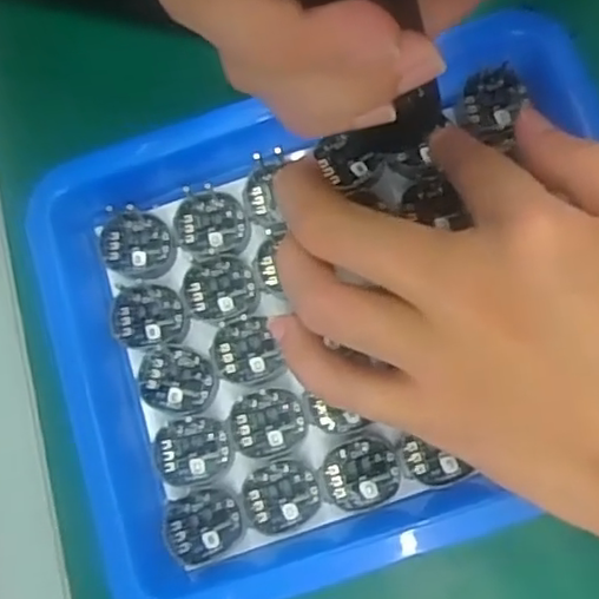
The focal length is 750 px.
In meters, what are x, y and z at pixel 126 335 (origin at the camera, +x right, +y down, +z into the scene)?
(-0.065, 0.013, 0.286)

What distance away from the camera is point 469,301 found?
20.2 centimetres

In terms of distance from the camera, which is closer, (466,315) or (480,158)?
(466,315)

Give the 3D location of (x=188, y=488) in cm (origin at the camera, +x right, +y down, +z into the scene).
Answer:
(-3.9, 6.7, 27.0)

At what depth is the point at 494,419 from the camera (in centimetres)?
21.4

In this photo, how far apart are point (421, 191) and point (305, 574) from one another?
141mm

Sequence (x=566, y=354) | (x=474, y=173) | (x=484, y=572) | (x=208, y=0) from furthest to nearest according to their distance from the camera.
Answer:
(x=484, y=572)
(x=474, y=173)
(x=566, y=354)
(x=208, y=0)

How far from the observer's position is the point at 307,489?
26.7 centimetres

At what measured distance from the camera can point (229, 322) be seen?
282mm

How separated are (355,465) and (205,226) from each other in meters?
0.106

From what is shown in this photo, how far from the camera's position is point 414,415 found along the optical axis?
0.728ft

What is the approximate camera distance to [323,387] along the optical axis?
9.01 inches

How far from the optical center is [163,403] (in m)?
0.279

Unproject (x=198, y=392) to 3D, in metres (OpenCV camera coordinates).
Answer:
(-0.037, 0.034, 0.279)

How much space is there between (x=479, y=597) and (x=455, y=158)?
0.155 metres

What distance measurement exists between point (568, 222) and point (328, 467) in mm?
125

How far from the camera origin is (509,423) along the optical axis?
0.697 ft

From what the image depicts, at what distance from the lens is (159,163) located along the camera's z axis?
11.41 inches

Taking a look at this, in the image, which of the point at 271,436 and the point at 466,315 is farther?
the point at 271,436

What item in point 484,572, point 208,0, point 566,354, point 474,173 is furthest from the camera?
point 484,572

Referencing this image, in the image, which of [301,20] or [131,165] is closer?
[301,20]

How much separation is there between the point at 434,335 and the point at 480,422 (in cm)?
3.1
